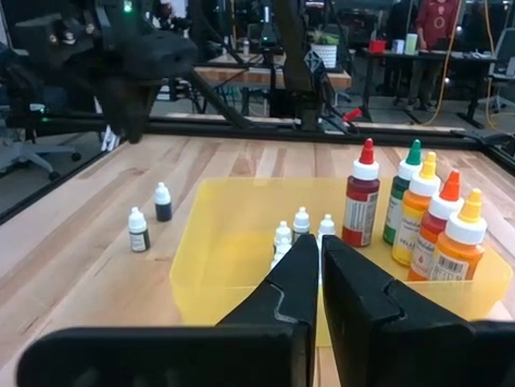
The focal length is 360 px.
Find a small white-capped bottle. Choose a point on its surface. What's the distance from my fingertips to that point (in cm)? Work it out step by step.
Where the fingertips would meet: at (325, 254), depth ≈ 10.9 cm
Small white-capped bottle: at (139, 240), depth ≈ 37.1 cm
Forward = object depth - fingertip depth = 37.1 - 10.9 = 26.2 cm
Right of the fingertips ≈ -17.0 cm
Down from the fingertips ≈ 3.1 cm
Total distance = sqrt(forward^2 + right^2 + down^2) = sqrt(26.2^2 + (-17.0)^2 + 3.1^2) = 31.4 cm
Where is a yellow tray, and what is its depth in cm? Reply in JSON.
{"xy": [220, 270], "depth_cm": 35.5}
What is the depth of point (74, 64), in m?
0.343
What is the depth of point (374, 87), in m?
4.664
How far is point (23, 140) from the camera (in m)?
2.634
